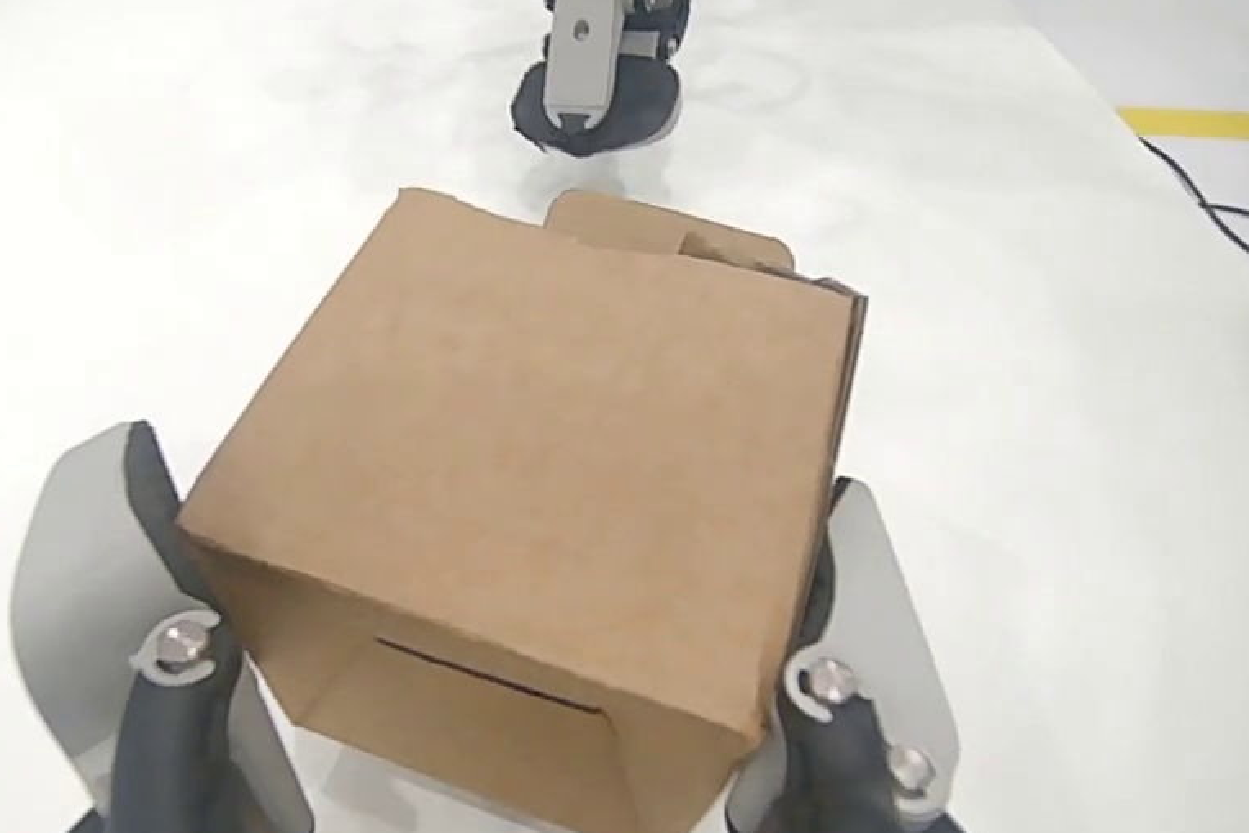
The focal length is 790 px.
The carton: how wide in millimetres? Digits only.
78

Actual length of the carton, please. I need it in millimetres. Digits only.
110

